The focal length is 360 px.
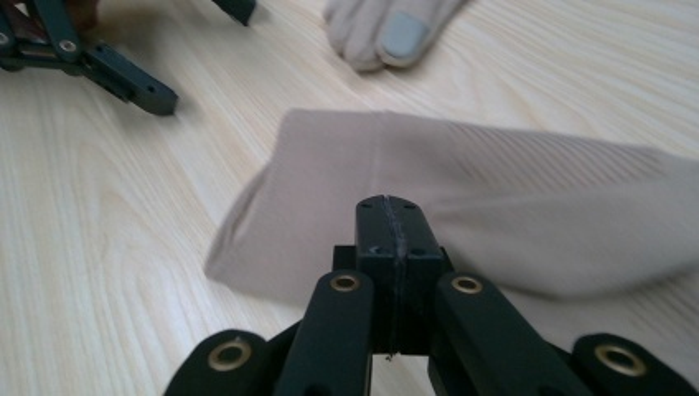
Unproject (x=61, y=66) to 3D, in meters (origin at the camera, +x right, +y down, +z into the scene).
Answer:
(-0.135, -0.061, 0.167)

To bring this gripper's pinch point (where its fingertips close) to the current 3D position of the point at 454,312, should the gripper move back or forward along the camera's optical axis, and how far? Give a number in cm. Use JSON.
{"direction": "back", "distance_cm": 5.1}

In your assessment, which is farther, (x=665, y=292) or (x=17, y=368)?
(x=17, y=368)

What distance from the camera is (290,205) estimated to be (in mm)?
161

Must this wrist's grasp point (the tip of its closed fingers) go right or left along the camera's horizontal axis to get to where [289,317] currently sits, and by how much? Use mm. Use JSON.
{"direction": "left", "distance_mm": 31}

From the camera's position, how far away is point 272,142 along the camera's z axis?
181 millimetres

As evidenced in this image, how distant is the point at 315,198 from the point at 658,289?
121mm

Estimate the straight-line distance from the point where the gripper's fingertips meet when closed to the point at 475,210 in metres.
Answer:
0.039

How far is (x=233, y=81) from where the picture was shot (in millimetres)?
209

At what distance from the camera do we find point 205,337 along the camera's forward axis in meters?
0.137

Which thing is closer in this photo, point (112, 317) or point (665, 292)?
point (665, 292)

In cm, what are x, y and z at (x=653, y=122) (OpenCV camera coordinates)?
(13.5, -3.3, 15.7)

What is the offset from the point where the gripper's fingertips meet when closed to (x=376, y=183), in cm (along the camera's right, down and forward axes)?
(0.4, -1.3, 4.8)

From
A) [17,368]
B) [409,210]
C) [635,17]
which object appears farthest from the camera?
[635,17]

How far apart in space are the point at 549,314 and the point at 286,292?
0.299 ft

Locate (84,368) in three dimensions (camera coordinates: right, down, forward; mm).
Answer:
(-102, 66, 138)

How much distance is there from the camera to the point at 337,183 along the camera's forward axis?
16.3 centimetres

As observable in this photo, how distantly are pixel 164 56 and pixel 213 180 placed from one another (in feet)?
0.373

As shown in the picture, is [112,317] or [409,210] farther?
[112,317]

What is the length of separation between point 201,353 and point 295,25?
8.58 inches

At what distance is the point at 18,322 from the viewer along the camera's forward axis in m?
0.152

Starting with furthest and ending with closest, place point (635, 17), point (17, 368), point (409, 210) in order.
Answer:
point (635, 17) > point (17, 368) > point (409, 210)

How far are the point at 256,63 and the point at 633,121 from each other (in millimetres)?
197

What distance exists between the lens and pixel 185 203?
0.170 meters

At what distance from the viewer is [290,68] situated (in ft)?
0.682

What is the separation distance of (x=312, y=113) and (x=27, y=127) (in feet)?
0.584

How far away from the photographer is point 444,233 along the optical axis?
0.412 ft
